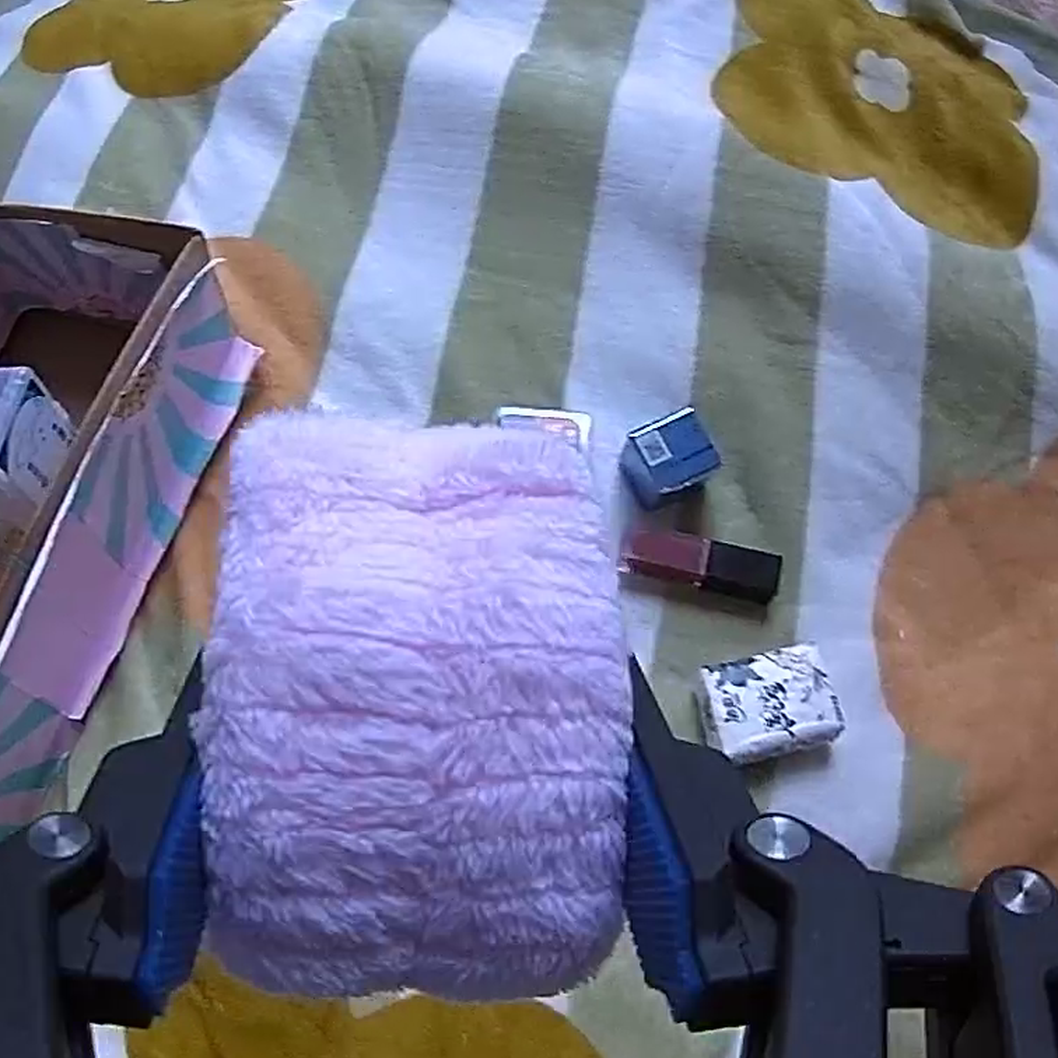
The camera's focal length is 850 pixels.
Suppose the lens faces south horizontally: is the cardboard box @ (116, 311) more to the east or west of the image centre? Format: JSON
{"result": "east"}
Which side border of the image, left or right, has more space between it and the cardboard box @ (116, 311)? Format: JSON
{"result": "right"}
